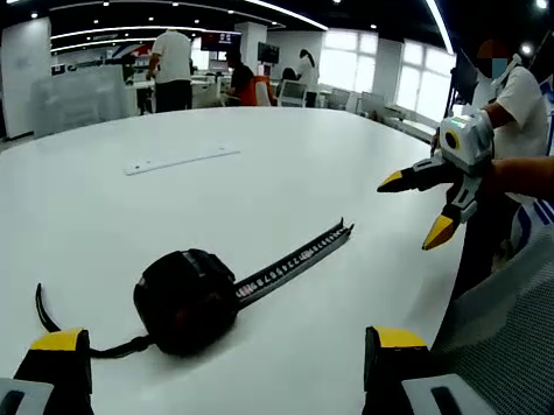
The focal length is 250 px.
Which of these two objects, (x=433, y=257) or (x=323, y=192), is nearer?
(x=433, y=257)

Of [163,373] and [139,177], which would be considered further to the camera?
[139,177]

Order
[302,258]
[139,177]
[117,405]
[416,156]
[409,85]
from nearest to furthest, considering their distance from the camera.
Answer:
[117,405]
[302,258]
[139,177]
[416,156]
[409,85]

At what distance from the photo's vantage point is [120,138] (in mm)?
629

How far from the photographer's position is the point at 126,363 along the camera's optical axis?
15.6 cm

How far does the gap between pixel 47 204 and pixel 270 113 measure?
1051 millimetres

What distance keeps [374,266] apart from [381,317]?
0.298ft

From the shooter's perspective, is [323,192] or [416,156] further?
[416,156]

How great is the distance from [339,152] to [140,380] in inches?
30.96

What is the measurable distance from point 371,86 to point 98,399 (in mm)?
6902

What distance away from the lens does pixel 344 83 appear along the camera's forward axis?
19.859ft

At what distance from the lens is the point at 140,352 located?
170mm

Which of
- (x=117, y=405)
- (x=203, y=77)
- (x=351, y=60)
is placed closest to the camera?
(x=117, y=405)

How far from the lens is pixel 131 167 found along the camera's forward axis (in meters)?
0.47

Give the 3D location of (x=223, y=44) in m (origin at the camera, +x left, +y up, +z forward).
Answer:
(0.950, 3.260, 4.075)

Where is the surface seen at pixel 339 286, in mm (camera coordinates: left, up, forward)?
(-80, -96, 290)

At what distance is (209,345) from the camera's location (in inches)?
7.73

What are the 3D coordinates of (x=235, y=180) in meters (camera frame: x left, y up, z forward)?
(0.083, 0.054, 0.483)

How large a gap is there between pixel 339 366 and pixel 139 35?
290.66 inches

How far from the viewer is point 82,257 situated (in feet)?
0.79

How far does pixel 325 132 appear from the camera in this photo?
1.00 metres

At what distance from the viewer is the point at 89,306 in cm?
19.0

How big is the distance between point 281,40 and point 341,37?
1.96 meters
